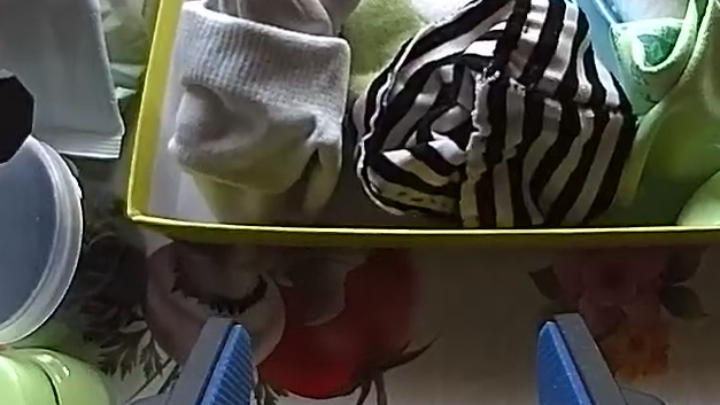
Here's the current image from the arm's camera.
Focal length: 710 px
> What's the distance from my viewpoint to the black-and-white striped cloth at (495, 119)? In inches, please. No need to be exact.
That's 8 in.
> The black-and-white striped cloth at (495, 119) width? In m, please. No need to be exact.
Approximately 0.08 m.
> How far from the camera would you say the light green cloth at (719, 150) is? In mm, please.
About 201 mm.
